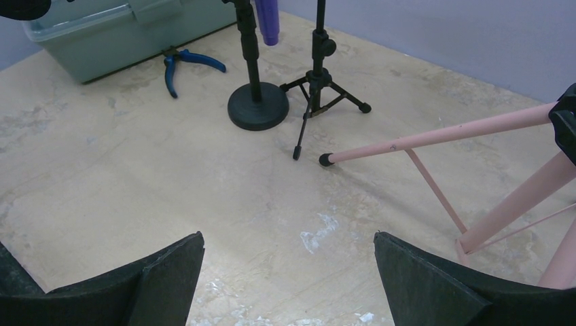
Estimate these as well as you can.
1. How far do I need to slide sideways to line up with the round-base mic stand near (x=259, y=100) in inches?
2.1 inches left
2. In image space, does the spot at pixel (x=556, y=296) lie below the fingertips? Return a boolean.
true
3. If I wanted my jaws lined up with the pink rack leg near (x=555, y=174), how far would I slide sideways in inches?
7.6 inches right
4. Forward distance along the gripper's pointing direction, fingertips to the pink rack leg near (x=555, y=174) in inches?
2.6 inches
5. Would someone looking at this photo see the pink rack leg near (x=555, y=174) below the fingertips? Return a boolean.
false
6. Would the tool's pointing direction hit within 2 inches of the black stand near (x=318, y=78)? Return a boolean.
false
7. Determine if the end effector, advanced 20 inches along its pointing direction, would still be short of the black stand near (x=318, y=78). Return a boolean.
false
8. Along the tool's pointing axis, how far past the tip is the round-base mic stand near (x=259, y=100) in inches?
14.8 inches
